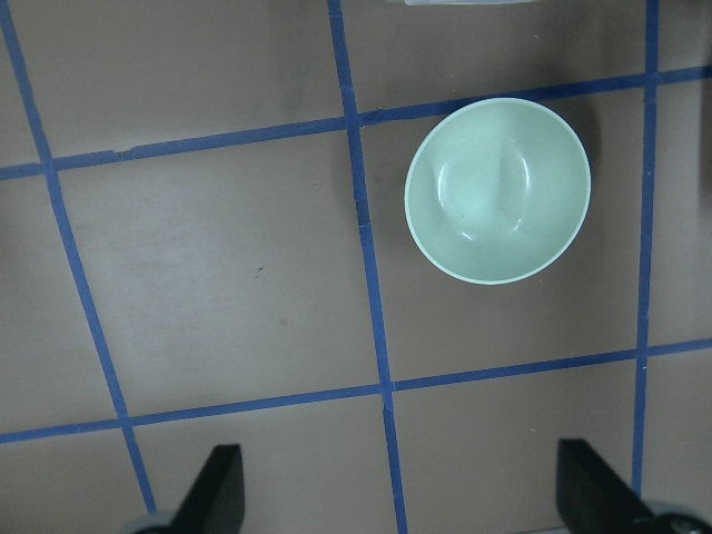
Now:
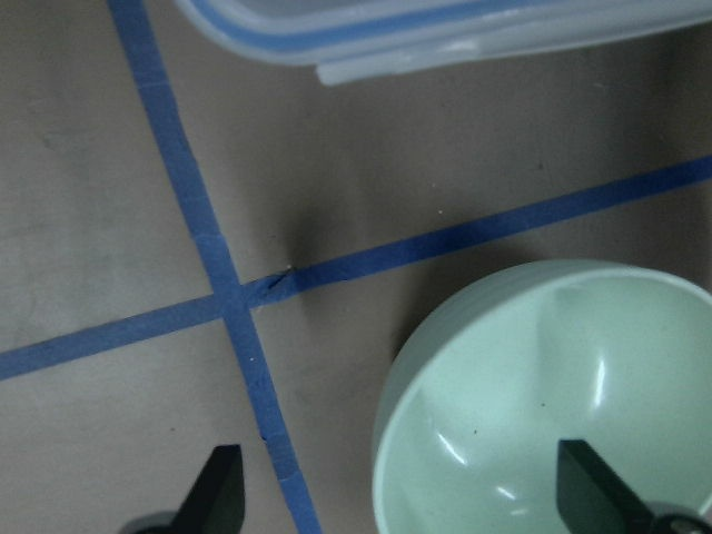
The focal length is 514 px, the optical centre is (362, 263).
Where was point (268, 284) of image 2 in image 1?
[369, 115]
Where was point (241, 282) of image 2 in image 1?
[358, 112]
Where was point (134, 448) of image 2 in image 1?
[295, 191]
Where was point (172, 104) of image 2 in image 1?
[342, 25]
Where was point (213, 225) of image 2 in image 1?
[350, 82]
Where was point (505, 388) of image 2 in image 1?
[481, 193]
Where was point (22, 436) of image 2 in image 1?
[249, 174]
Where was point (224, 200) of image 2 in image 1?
[356, 71]
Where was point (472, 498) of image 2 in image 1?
[456, 245]
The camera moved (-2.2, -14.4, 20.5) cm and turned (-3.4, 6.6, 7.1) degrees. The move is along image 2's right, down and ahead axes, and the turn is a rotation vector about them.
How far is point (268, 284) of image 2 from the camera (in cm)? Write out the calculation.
Same point in image 1: (369, 115)
Lens distortion: small
With the camera's turn undone = (369, 115) rotated by (3.4, -6.6, -7.1) degrees = (288, 84)
Shift in y = 84 - 284 = -200 px
Pixels from centre = 84 - 263 = -179 px
Depth = (focal length · move down - pixels from centre · move ahead) / shift = (514 · (-14.4) - (-179) · 20.5) / (-200) = (-7401.6 - (-3669.5)) / (-200) = -3732.1 / (-200) = 18.7 cm
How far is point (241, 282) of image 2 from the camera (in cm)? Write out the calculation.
Same point in image 1: (358, 112)
Lens distortion: small
With the camera's turn undone = (358, 112) rotated by (3.4, -6.6, -7.1) degrees = (277, 82)
Shift in y = 82 - 282 = -200 px
Pixels from centre = 82 - 263 = -181 px
Depth = (focal length · move down - pixels from centre · move ahead) / shift = (514 · (-14.4) - (-181) · 20.5) / (-200) = (-7401.6 - (-3710.5)) / (-200) = -3691.1 / (-200) = 18.5 cm
